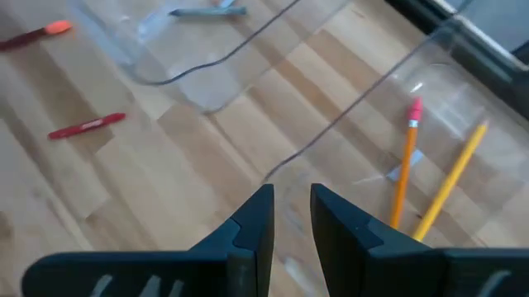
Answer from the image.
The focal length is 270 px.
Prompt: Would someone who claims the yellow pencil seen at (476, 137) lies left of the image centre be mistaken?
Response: Yes.

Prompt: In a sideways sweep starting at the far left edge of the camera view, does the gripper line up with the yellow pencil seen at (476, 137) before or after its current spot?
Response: After.

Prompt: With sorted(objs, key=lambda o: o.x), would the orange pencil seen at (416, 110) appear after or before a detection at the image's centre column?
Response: After.

